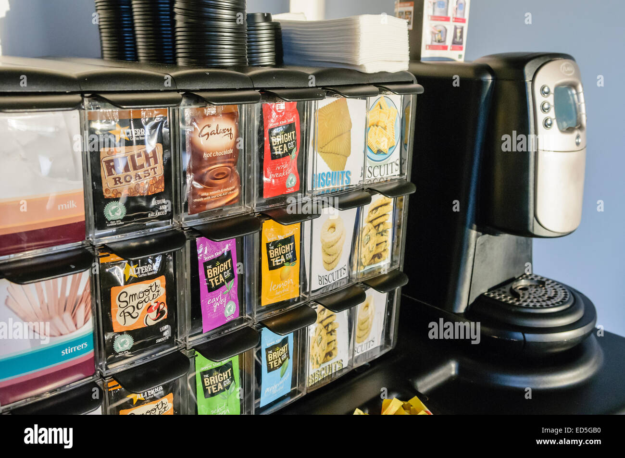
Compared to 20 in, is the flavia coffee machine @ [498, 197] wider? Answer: no
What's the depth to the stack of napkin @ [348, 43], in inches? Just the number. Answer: 42.0
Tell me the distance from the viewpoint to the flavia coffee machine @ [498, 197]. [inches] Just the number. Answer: 45.6
